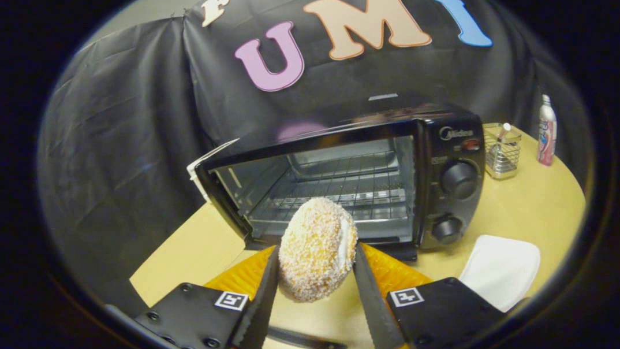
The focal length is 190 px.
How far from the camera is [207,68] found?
0.668 metres

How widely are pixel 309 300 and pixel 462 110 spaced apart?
0.703ft

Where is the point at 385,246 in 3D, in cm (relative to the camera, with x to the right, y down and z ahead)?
(9.6, 10.6, 21.2)

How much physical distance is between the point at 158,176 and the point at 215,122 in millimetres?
410

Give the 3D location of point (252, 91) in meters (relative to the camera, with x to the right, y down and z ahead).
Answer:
(-0.240, -0.390, 0.686)

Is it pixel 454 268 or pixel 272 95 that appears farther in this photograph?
pixel 272 95

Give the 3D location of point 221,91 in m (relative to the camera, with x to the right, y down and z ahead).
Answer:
(-0.408, -0.436, 0.721)

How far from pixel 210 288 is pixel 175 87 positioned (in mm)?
1028

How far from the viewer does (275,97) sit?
0.673 meters

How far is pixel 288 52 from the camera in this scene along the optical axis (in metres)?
0.543

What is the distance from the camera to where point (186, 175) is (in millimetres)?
779

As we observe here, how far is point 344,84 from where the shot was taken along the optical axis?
56.1cm

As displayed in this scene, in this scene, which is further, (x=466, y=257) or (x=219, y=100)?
(x=219, y=100)

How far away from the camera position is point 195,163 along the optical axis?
523 millimetres

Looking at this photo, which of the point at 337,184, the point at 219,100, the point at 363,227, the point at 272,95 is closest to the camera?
the point at 363,227

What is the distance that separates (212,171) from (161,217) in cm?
74.4

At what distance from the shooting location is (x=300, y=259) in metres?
0.118

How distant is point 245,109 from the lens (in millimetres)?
744

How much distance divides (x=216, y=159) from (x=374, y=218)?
0.797 feet

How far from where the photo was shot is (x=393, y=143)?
346 millimetres

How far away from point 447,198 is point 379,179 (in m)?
0.200

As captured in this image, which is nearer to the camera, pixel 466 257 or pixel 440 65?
pixel 466 257

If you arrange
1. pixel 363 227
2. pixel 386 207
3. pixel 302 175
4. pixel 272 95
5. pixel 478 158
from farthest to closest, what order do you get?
pixel 272 95 → pixel 302 175 → pixel 386 207 → pixel 363 227 → pixel 478 158
